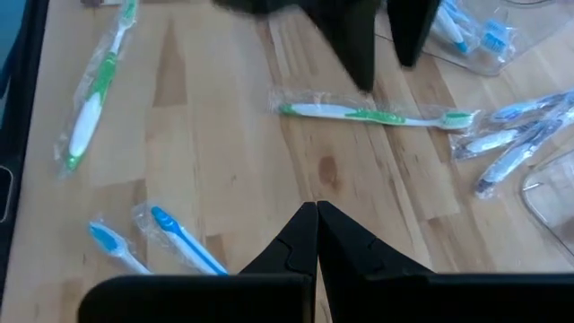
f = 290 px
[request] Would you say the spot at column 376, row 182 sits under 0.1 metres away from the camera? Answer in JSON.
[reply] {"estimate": false}
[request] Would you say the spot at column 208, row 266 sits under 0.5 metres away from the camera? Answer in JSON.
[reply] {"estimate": true}
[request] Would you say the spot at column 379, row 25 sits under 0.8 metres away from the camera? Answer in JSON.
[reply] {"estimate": true}
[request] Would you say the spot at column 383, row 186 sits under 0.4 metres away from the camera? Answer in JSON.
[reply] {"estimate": true}
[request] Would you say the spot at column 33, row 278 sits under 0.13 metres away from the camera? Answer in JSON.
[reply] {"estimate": false}
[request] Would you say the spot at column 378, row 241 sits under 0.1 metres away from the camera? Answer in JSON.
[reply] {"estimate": true}
